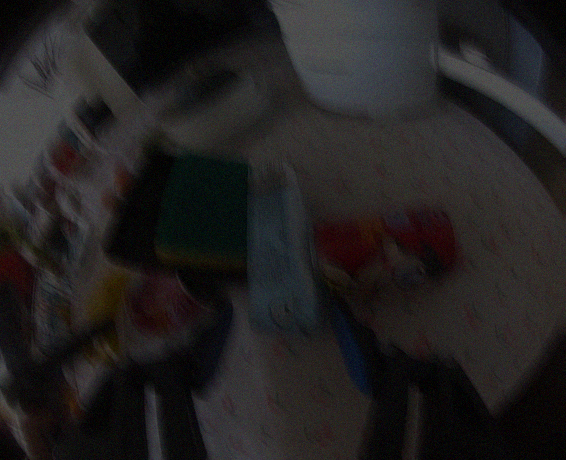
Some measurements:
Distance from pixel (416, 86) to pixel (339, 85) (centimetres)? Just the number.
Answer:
9.7
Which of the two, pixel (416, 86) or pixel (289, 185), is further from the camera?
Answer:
pixel (416, 86)
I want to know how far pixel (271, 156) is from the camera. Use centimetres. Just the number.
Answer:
23.8
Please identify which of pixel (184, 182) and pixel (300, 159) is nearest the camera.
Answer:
pixel (184, 182)
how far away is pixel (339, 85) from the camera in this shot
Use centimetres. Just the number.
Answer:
19.6
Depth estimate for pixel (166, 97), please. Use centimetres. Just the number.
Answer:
32.2
